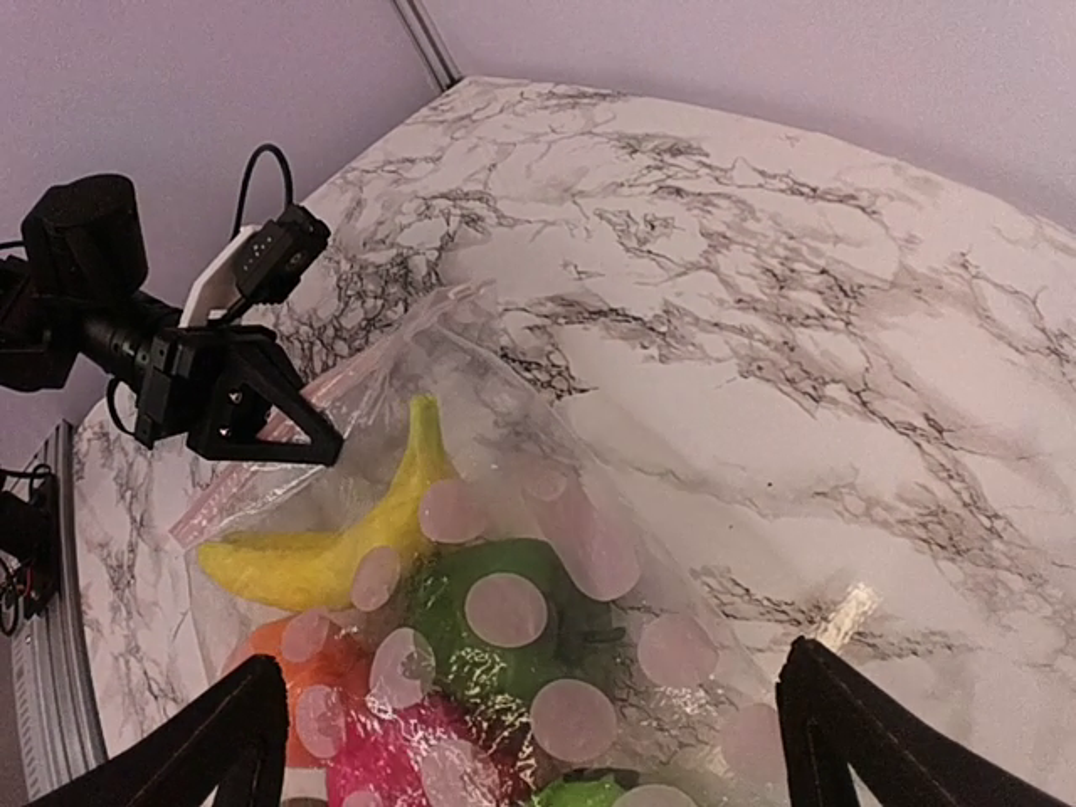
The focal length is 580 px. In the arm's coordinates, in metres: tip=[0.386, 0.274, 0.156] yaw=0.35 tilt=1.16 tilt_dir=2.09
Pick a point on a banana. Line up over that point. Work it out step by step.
Banana: at (259, 579)
Where the gripper would land: (656, 741)
Offset right in the picture ≈ -0.177 m
Offset up in the picture ≈ 0.074 m
Picture right, in the arm's axes = (cos(yaw), sin(yaw)) = (cos(0.35), sin(0.35)) = (0.939, 0.343)
Picture up, in the arm's axes = (-sin(yaw), cos(yaw)) = (-0.343, 0.939)
Move = offset right × picture right + offset up × picture up = -0.177 × (0.939, 0.343) + 0.074 × (-0.343, 0.939) = (-0.192, 0.009) m
Goal = tip + move = (0.386, 0.274) + (-0.192, 0.009) = (0.194, 0.283) m
Distance to move = √((-0.192)² + 0.009²) = 0.192 m
Lined up to begin with (within 0.02 m)? 0.192 ≥ 0.02, so no
